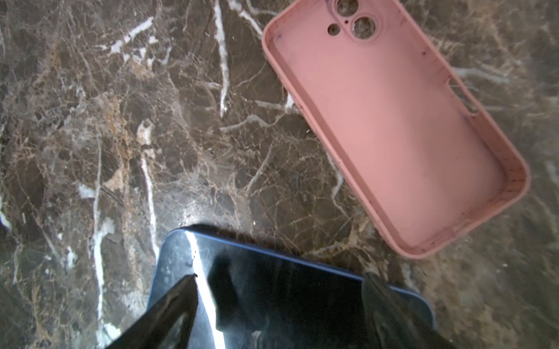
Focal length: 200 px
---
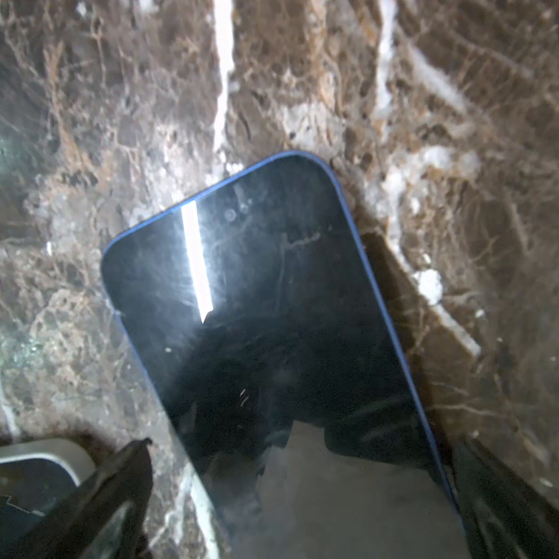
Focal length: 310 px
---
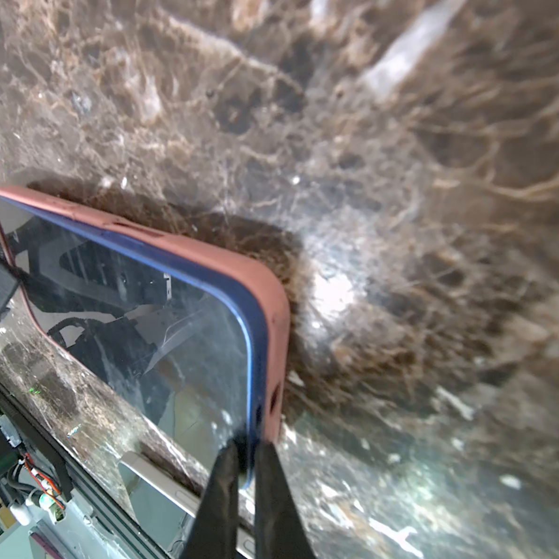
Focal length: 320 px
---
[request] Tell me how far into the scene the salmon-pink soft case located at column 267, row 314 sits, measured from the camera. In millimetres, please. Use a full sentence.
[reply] The salmon-pink soft case located at column 267, row 314 is at a depth of 75 millimetres.
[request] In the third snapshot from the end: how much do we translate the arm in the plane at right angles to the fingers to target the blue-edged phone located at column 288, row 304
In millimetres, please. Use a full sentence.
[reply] Lining up the fingers on the blue-edged phone located at column 288, row 304 means moving them 5 millimetres right and 18 millimetres down.
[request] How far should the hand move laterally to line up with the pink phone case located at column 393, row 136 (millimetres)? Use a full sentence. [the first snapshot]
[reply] The horizontal offset in the image from the tool tip to the pink phone case located at column 393, row 136 is 66 millimetres right.
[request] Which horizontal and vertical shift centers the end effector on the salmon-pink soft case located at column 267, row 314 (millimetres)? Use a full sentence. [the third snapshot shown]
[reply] Getting the TCP in line with the salmon-pink soft case located at column 267, row 314 takes 6 millimetres right and 47 millimetres up.
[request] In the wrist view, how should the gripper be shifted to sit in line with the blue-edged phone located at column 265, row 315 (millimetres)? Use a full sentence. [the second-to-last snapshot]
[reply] Depth aside, aligning with the blue-edged phone located at column 265, row 315 needs a move of 9 millimetres left and 37 millimetres up.
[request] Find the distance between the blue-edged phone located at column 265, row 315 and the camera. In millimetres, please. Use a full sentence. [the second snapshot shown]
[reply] The picture puts the blue-edged phone located at column 265, row 315 at a depth of 91 millimetres.
